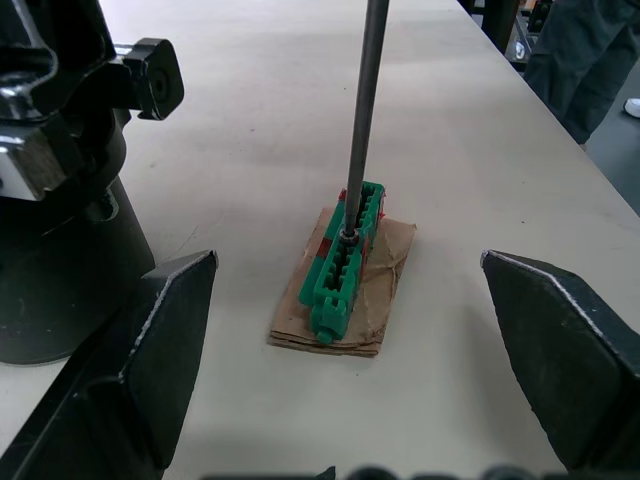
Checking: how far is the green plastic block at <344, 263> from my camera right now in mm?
99 millimeters
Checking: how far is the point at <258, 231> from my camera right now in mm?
122 millimeters
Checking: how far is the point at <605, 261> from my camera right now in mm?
111 millimeters
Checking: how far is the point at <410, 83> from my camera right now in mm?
196 millimeters
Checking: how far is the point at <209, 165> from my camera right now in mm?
147 millimeters
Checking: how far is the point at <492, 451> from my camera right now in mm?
77 millimeters
